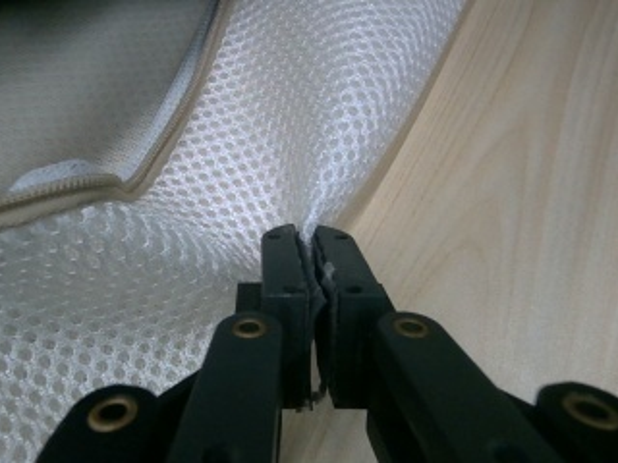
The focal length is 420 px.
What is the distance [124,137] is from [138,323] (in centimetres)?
5.0

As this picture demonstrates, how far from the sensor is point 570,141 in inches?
5.33

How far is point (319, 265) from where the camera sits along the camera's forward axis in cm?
8.8

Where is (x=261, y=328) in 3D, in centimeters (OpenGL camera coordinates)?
(-0.8, -1.6, -6.9)

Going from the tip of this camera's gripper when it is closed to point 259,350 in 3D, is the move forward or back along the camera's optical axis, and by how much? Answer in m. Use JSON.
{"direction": "back", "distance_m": 0.050}

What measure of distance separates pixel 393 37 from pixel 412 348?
8.4 centimetres

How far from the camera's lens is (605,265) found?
4.86 inches

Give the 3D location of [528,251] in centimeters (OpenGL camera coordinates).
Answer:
(6.0, -0.6, -12.2)

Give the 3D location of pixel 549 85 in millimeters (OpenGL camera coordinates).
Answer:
(77, 47, -141)

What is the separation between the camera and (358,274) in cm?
8.0

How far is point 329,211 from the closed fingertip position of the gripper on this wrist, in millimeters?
21

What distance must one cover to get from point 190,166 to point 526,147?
3.94 inches

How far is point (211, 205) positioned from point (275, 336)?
46 millimetres

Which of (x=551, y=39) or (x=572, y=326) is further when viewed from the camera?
(x=551, y=39)

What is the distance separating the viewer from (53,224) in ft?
0.296

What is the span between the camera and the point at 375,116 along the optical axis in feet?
0.339

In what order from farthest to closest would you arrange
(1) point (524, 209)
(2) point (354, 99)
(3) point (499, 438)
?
(1) point (524, 209), (2) point (354, 99), (3) point (499, 438)

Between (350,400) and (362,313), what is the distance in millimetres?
17

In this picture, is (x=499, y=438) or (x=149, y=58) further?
(x=149, y=58)

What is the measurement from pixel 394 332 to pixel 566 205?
0.089 m

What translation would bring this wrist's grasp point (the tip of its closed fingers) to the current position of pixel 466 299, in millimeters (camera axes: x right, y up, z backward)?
(42, -11, -1)

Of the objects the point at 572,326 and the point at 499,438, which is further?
the point at 572,326

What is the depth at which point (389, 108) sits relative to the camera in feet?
0.347

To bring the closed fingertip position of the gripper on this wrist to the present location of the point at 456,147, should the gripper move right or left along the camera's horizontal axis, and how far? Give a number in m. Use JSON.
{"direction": "right", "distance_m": 0.045}

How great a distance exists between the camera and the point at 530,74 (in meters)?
0.142

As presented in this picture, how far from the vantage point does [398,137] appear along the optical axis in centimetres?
10.9

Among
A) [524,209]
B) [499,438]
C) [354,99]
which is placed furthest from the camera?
[524,209]
